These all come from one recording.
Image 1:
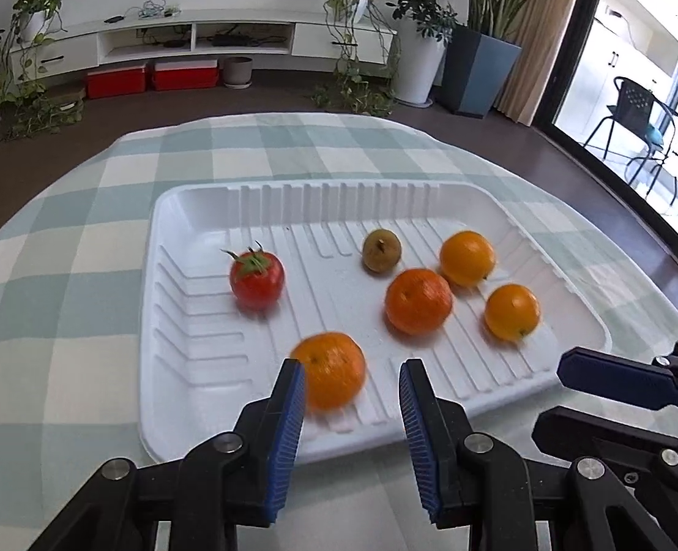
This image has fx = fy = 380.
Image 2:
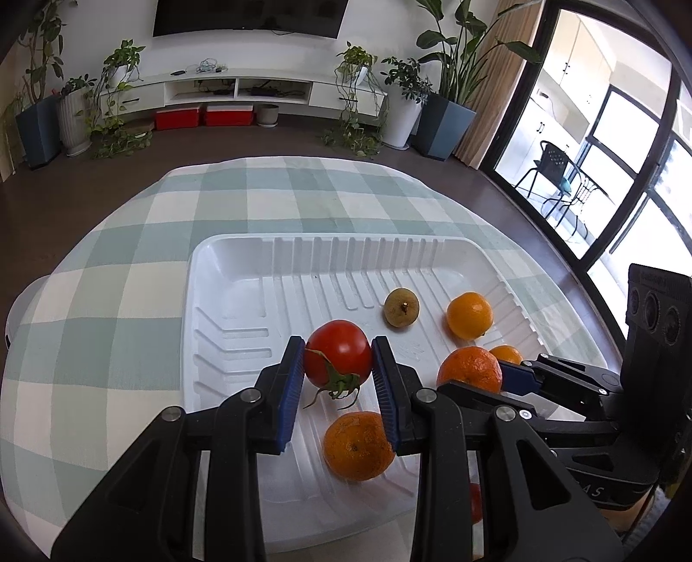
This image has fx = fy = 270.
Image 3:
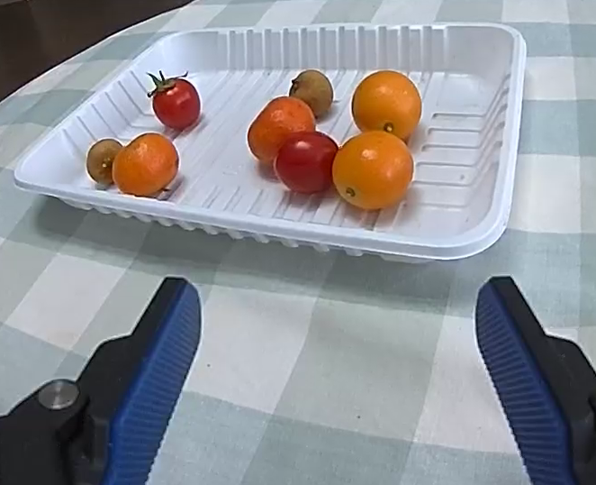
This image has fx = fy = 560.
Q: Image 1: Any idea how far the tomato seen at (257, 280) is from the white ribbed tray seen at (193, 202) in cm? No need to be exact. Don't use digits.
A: Ten centimetres
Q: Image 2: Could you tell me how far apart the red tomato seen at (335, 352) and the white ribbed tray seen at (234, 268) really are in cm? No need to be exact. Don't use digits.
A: Twelve centimetres
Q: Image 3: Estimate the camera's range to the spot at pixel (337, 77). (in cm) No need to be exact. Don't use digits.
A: Thirty-five centimetres
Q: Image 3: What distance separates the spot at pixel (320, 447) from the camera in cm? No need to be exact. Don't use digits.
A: Eighteen centimetres
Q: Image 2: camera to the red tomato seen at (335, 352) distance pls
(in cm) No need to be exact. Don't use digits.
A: Ten centimetres
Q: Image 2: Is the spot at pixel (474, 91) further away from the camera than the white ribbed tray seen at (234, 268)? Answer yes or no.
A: Yes
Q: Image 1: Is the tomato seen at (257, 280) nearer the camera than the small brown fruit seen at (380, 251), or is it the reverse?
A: The tomato
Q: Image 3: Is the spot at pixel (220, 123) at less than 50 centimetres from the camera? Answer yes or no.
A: Yes
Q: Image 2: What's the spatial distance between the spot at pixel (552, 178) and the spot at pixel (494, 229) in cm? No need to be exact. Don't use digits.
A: Two hundred fifty-nine centimetres
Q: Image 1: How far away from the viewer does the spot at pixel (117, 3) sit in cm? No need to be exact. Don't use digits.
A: One hundred fifty centimetres
